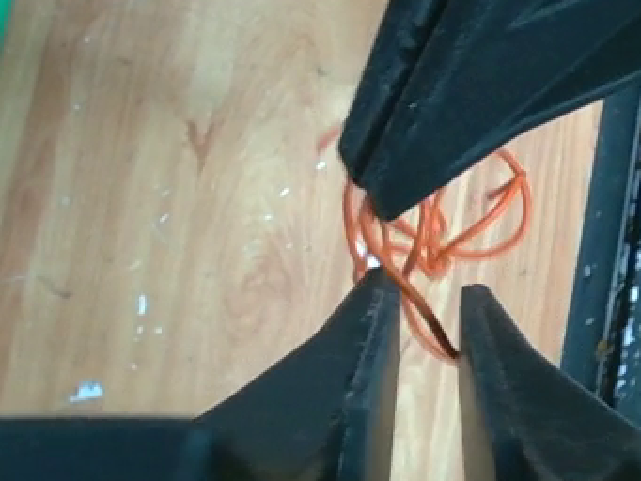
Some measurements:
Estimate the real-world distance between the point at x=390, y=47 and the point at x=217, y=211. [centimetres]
Close to 25.9 cm.

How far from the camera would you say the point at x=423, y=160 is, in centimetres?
Somewhere near 12.5 cm.

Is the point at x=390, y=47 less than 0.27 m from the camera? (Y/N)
Y

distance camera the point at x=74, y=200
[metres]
It's roughly 0.358 m from the lens.

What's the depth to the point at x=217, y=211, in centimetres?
Looks like 37.3 cm.

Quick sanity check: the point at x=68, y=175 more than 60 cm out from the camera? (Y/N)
N

